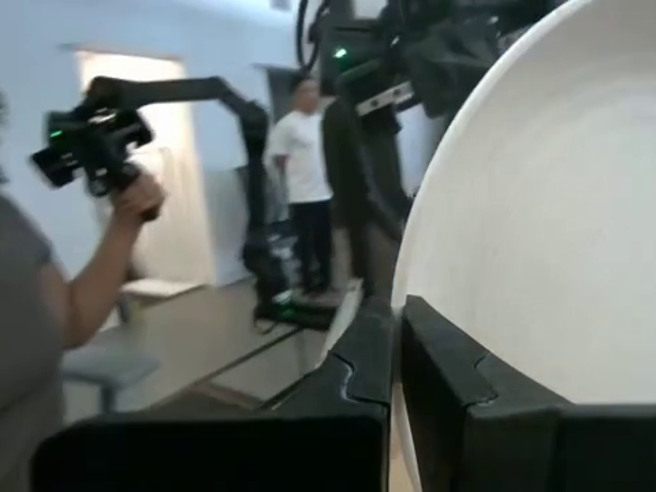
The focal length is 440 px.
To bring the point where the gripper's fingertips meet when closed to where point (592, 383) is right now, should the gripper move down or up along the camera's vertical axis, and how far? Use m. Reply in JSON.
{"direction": "down", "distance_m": 0.027}

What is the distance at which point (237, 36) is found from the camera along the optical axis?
3.822m

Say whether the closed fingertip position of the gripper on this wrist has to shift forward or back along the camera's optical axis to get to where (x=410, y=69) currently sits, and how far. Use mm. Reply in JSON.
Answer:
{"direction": "forward", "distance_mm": 230}

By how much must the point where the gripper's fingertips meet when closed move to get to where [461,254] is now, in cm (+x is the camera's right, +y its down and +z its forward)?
(1.7, -1.5, 1.3)

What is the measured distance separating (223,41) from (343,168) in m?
3.567

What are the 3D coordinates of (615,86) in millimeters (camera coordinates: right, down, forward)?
(86, -48, 124)

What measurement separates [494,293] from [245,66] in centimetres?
414.9

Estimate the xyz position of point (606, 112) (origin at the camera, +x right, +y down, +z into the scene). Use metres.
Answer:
(0.084, -0.040, 0.126)

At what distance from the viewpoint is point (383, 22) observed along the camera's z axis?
390 millimetres

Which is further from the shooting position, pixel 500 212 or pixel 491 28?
pixel 491 28

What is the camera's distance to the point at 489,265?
0.405ft

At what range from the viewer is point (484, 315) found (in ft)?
0.408

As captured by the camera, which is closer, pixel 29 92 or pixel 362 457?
pixel 362 457

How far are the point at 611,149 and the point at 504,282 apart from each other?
0.054 metres

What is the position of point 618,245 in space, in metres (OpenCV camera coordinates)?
(0.091, 0.000, 0.131)

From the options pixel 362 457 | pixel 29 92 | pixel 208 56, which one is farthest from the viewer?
pixel 208 56

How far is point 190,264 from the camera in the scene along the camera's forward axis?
3.720 meters

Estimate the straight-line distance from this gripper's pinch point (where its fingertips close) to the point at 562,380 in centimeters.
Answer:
6.3

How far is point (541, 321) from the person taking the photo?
128 millimetres

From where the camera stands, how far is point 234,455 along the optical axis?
35 mm

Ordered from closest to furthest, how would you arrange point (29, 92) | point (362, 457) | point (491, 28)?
point (362, 457)
point (491, 28)
point (29, 92)

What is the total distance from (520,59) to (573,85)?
2.4cm

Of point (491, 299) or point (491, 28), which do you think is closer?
point (491, 299)

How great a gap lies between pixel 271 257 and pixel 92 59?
3.022 m

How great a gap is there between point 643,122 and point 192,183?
371.1 centimetres

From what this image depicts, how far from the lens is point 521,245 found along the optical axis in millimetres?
125

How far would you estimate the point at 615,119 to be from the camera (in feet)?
0.416
